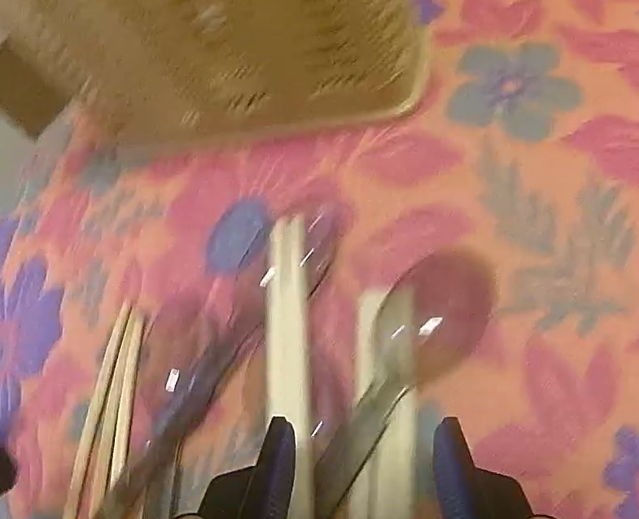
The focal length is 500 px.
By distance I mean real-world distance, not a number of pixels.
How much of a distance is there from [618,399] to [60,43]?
0.890 feet

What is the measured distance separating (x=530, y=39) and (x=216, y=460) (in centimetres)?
23.1

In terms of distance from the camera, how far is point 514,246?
162mm

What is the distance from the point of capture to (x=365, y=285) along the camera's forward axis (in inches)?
6.97

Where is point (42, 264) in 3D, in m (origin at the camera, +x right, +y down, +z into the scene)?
(-0.170, -0.001, 0.273)

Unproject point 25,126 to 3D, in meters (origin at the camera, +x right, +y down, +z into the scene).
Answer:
(-0.433, -0.205, 0.627)

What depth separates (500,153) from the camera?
7.24 inches

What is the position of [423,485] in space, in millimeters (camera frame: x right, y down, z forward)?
(30, 67, 135)

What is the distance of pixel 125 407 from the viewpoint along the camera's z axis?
189 mm

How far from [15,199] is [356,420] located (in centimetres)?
32.3

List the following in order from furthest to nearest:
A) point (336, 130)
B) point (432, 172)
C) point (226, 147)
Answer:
1. point (226, 147)
2. point (336, 130)
3. point (432, 172)

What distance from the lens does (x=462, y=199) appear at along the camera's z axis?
18.0cm

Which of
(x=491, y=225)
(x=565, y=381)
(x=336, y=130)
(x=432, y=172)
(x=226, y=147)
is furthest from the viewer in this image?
(x=226, y=147)

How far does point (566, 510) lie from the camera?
115 mm

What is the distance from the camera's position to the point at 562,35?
20.5 cm

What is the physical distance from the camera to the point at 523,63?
204 millimetres

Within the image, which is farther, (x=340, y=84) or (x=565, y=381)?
(x=340, y=84)

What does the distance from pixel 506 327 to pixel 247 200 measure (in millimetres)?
127

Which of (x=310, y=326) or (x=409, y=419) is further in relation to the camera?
(x=310, y=326)

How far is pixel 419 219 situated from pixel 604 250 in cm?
6.8

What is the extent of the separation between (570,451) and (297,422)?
0.084 meters

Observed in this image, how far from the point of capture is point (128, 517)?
0.165 meters

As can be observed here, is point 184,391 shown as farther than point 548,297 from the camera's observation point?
Yes
